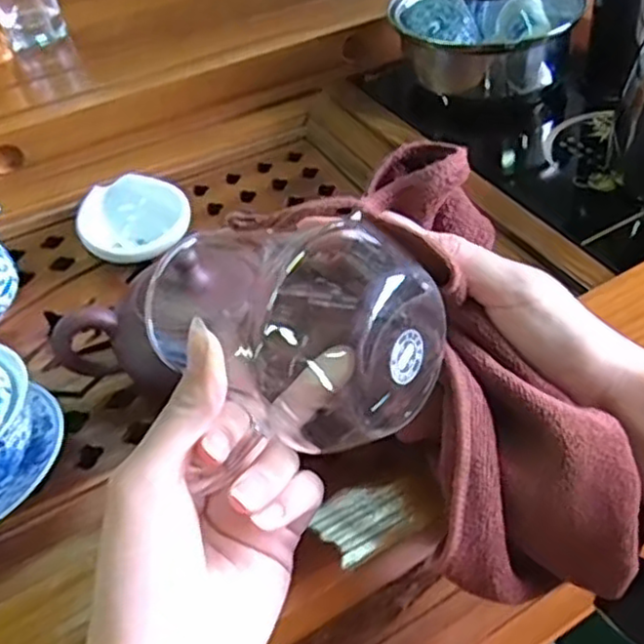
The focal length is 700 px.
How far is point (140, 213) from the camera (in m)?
0.486
